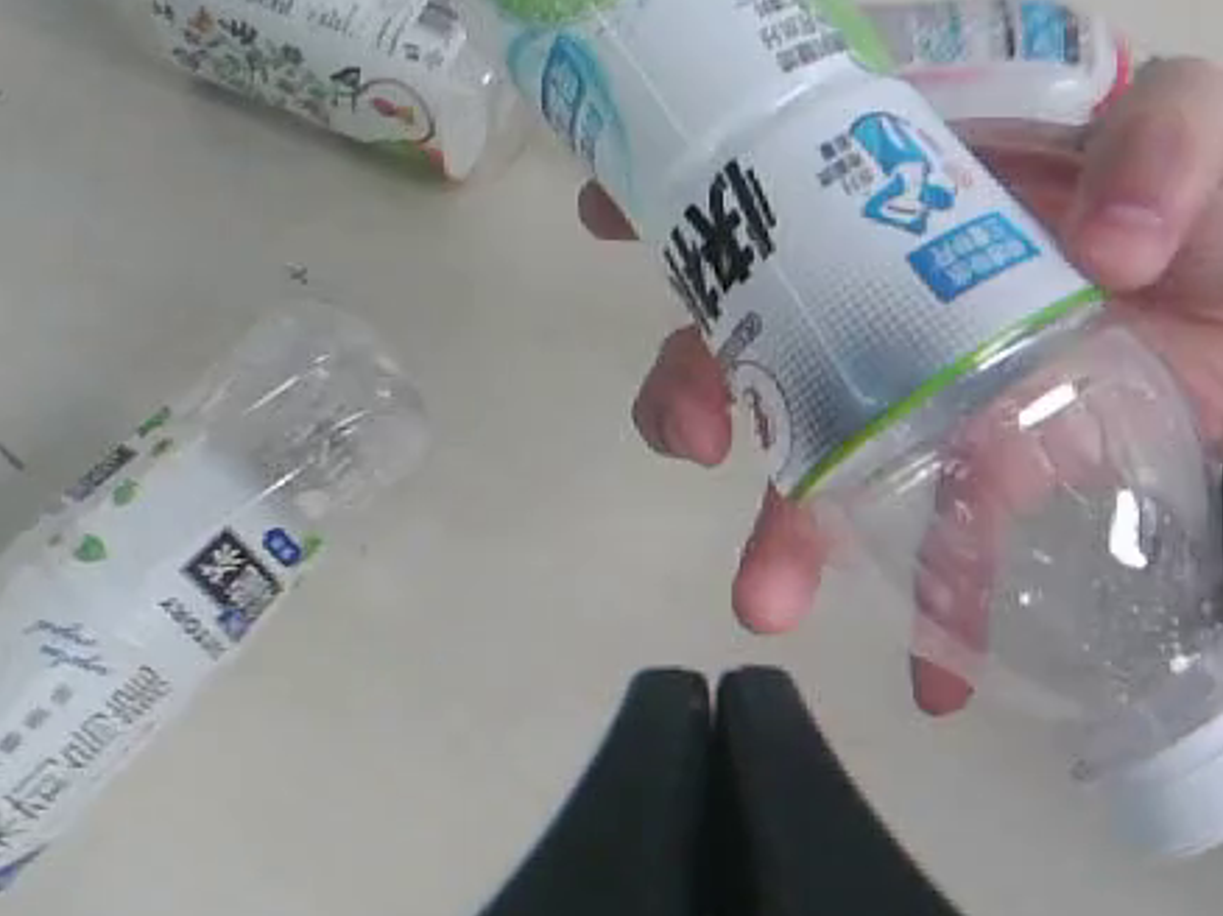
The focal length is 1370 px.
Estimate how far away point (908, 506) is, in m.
0.184
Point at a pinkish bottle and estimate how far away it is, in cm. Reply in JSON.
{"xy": [1003, 43], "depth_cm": 46.5}
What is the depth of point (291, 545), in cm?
38.2
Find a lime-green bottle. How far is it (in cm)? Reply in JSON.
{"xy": [780, 222], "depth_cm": 18.5}
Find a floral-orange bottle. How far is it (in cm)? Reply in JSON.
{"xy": [277, 6], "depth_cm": 45.6}
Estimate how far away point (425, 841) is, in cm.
39.1
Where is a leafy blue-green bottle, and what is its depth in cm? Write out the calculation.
Pixel: (82, 624)
Edges: (2, 556), (163, 727)
Apparent size = √((163 − 2)² + (727 − 556)²) = 235 px
Real size ≈ 6.1 cm
Depth = focal length × real size ÷ apparent size = 1370 × 6.1 ÷ 235 = 35.6 cm
